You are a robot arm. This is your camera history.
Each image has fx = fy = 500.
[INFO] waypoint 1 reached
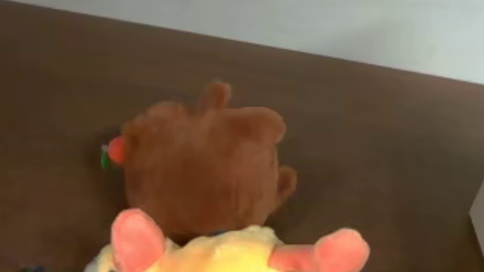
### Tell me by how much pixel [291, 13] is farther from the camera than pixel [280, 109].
4.0 inches.

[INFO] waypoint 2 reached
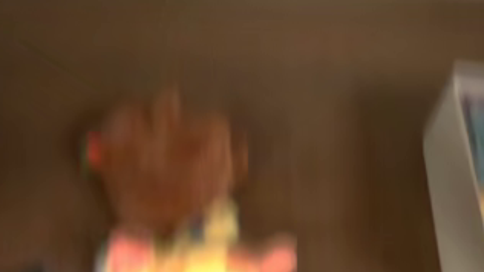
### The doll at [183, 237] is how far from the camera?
15.0 inches.

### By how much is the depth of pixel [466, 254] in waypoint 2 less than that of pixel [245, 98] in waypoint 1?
6.2 inches.

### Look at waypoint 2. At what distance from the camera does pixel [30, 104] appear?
19.8 inches.

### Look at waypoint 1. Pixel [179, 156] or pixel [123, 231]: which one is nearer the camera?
Pixel [123, 231].

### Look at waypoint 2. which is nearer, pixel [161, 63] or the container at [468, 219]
The container at [468, 219].

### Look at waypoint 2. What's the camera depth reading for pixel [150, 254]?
14.1 inches.

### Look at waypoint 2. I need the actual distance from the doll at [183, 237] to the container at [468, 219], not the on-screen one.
8.2 inches.

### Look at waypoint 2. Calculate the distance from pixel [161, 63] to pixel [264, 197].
7.7 inches.

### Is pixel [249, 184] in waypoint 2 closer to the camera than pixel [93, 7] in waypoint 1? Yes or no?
Yes.

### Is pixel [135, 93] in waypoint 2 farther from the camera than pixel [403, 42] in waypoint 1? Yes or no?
No.

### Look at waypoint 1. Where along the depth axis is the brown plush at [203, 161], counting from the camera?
11.7 inches.

